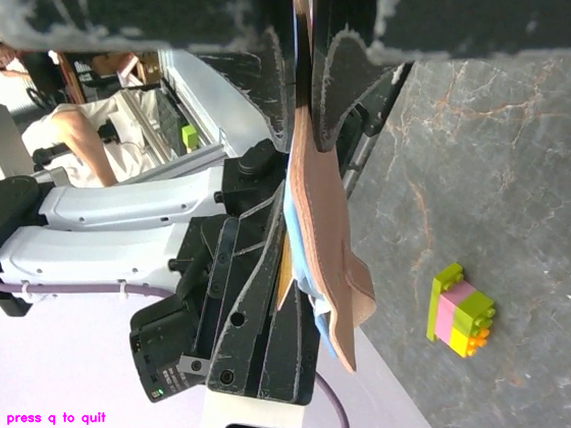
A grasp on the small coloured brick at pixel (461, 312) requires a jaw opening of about 41 mm.
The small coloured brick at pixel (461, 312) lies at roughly 410 mm from the camera.
